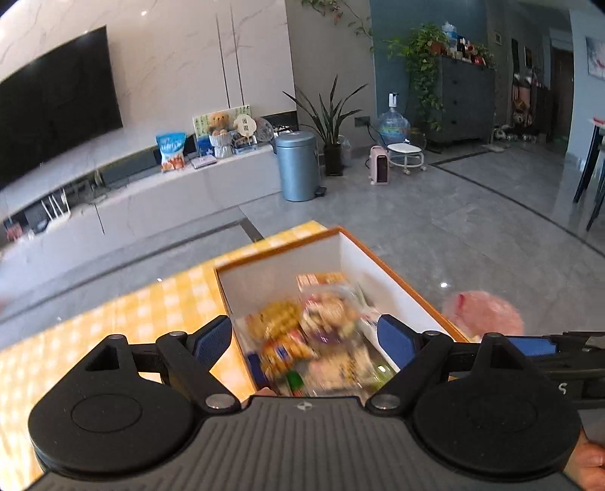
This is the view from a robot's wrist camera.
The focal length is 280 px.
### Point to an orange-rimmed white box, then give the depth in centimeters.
(x=352, y=249), 43 centimetres

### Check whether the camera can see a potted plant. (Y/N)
Y

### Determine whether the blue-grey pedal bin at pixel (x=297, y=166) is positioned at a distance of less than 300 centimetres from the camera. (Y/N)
Y

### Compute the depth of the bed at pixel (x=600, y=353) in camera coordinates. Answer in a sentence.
I don't see a bed.

